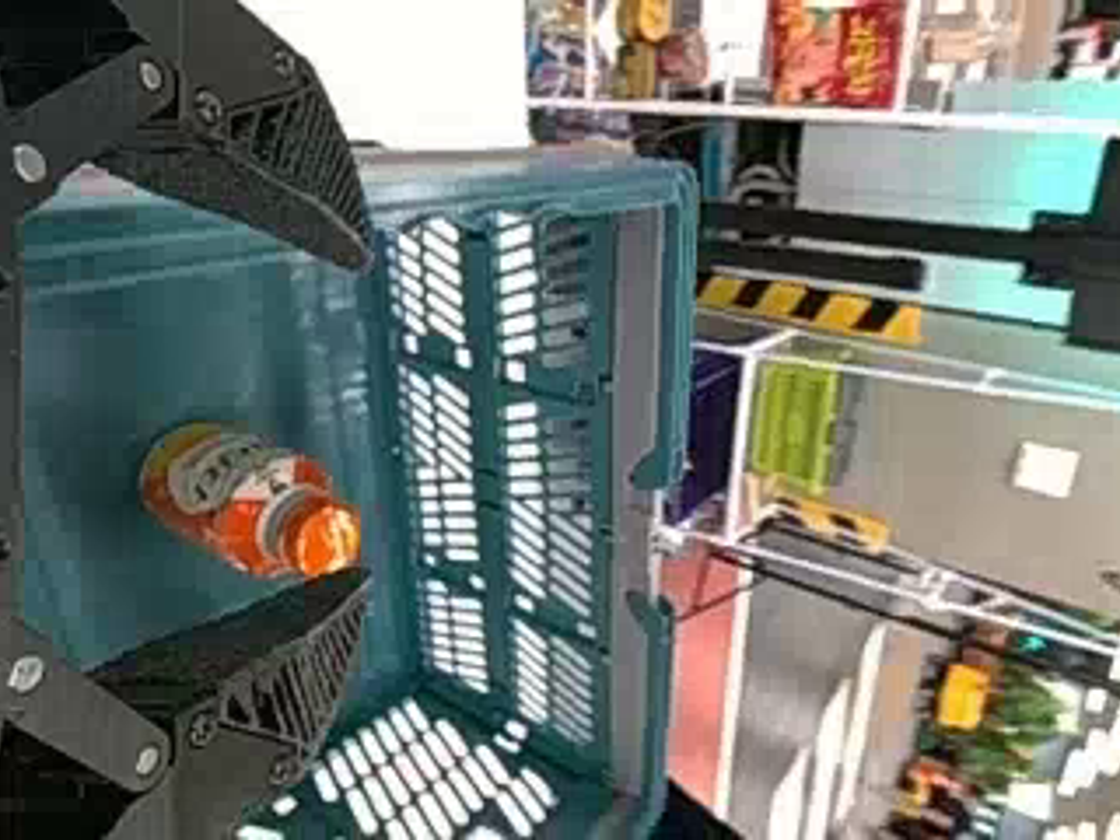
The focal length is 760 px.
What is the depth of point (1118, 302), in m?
1.142
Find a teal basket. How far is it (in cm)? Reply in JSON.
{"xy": [470, 376], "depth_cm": 49.1}
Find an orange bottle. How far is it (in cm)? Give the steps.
Position in the image: (236, 491)
Edge pixels: (229, 561), (276, 448)
Apparent span = √((276 - 229)² + (561 - 448)²) = 122 px
Real span ≈ 6.1 cm
Depth = focal length × real span / apparent span = 760 × 6.1 / 122 = 38.0 cm
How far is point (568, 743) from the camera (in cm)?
55.2
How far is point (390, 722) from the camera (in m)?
0.589
